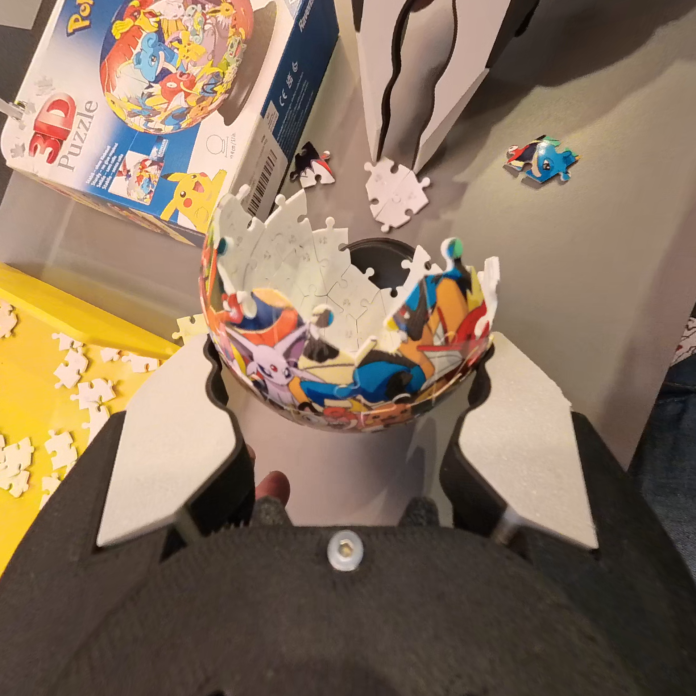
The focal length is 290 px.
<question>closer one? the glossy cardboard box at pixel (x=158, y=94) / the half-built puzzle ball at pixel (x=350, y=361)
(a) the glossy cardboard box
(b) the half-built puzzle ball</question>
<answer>b</answer>
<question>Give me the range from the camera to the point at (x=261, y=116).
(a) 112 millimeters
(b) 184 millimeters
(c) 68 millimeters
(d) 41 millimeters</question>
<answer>b</answer>
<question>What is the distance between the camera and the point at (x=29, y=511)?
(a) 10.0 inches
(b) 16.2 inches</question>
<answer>a</answer>
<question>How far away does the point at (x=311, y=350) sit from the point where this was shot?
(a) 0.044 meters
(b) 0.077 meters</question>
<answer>b</answer>
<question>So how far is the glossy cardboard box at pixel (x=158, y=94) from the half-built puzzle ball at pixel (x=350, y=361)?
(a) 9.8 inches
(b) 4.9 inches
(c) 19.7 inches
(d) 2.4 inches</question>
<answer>a</answer>
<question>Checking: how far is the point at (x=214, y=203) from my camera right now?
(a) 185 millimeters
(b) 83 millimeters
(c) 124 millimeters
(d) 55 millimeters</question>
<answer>a</answer>
